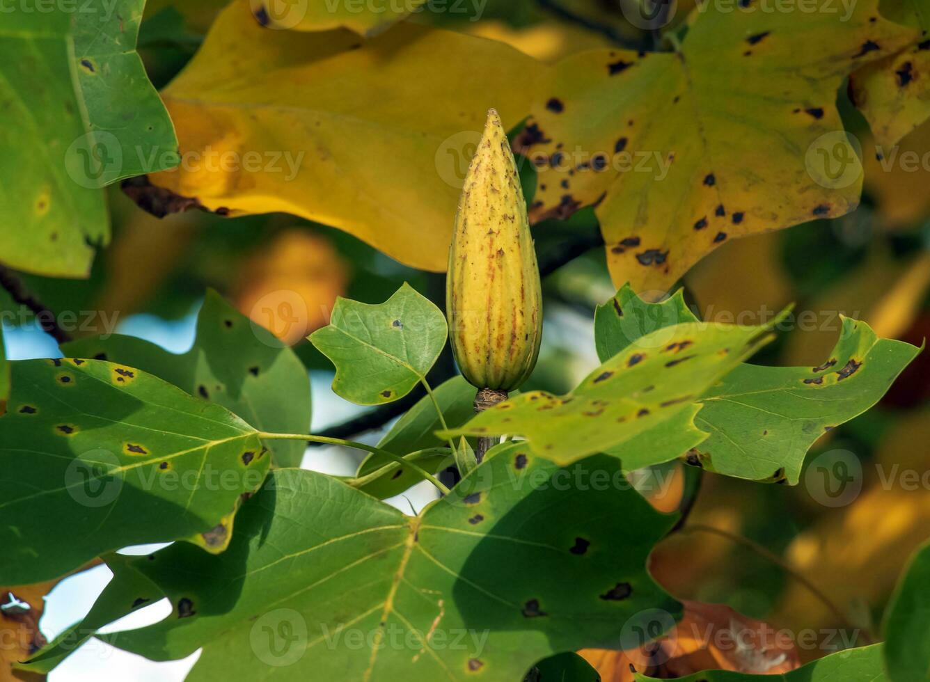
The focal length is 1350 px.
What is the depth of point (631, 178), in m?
0.462
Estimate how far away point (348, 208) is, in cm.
45.6
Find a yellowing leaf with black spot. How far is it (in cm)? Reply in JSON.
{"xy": [630, 399], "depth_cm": 29.1}
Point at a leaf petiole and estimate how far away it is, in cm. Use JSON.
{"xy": [357, 447], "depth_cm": 36.1}
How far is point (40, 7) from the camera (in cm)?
29.5
